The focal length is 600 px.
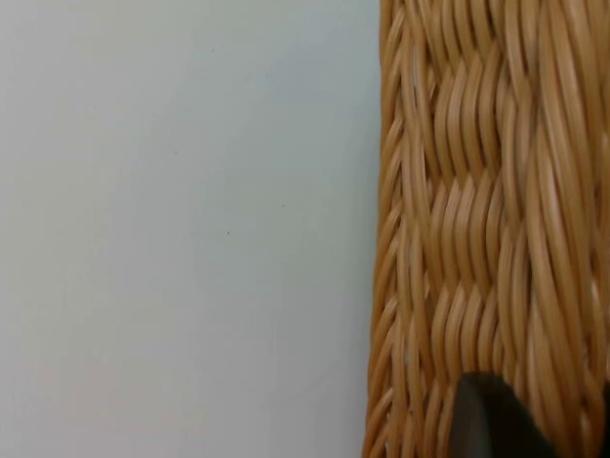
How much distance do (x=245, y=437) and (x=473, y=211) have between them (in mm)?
178

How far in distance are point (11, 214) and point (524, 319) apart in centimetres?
18.4

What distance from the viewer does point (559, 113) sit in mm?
103

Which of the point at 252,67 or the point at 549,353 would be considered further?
the point at 252,67

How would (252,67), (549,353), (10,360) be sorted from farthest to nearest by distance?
(252,67), (10,360), (549,353)

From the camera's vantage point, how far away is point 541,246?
10.3 centimetres

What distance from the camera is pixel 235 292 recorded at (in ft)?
0.863

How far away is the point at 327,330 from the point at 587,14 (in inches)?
8.07

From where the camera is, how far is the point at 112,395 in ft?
0.757

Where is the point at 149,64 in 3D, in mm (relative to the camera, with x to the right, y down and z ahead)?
(-64, -68, 251)

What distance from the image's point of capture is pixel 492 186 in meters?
0.121

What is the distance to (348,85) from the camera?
0.999ft

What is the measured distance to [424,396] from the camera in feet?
0.423

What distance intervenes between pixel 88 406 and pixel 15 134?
0.342ft

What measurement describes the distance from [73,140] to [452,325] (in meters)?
0.171

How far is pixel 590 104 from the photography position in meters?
0.103

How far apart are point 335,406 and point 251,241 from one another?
90 mm

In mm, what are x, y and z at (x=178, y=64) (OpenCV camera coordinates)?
(-54, -70, 258)

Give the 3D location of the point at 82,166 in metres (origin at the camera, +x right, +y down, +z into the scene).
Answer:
(-0.086, -0.024, 0.233)

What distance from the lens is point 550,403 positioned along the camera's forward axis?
0.333ft

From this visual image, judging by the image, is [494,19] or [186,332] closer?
[494,19]

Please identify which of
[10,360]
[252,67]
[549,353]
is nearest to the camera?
[549,353]

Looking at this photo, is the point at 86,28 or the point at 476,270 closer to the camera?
the point at 476,270
